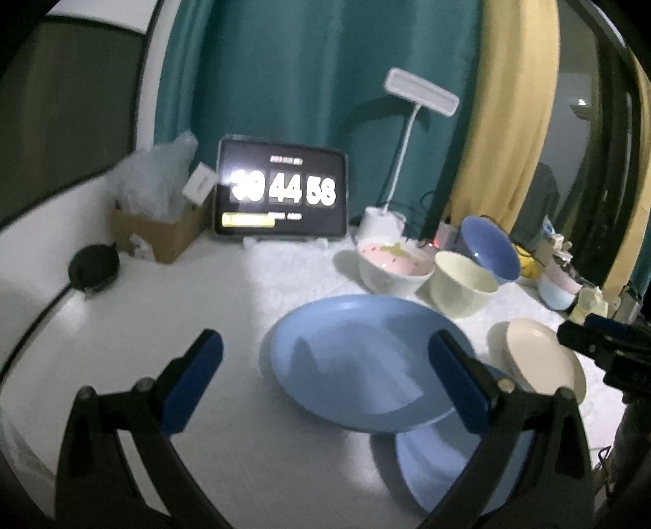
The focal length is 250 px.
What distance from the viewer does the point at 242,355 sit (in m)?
0.222

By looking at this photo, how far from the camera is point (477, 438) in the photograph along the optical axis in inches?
6.38

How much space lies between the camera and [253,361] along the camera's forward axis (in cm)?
21.8

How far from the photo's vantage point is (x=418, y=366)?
222 mm

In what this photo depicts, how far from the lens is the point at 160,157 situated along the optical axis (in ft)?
0.884

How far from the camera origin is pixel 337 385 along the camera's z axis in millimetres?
202

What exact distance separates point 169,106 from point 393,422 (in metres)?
0.559

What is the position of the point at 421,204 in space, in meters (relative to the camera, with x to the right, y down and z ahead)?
(0.225, -0.134, 0.533)

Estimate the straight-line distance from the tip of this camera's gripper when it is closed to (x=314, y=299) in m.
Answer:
0.191

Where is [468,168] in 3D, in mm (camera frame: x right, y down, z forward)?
(318, -206, 453)

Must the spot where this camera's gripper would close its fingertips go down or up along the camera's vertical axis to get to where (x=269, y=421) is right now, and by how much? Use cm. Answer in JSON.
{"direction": "down", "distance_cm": 9.3}

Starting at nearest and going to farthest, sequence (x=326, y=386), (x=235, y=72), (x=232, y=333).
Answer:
(x=326, y=386) < (x=232, y=333) < (x=235, y=72)

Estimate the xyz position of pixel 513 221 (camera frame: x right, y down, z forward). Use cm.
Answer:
(49.9, -11.0, 51.1)

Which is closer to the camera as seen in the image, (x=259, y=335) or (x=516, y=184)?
(x=259, y=335)

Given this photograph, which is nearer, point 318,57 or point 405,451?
point 405,451

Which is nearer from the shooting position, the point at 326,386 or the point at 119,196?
the point at 326,386

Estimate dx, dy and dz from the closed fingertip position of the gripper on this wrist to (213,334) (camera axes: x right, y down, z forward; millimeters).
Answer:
(-47, -4, -33)

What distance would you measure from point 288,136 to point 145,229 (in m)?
0.324

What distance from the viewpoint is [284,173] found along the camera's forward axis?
0.417 metres

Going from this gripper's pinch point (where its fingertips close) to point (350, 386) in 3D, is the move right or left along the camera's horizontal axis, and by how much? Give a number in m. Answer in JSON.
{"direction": "right", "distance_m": 0.024}

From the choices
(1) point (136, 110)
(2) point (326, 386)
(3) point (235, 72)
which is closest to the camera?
(2) point (326, 386)

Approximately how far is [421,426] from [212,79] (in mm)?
593

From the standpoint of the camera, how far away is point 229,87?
1.221 ft

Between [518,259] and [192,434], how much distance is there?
596mm

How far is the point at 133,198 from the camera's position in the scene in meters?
0.254

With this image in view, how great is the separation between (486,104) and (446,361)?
554 mm

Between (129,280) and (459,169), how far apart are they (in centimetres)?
64.8
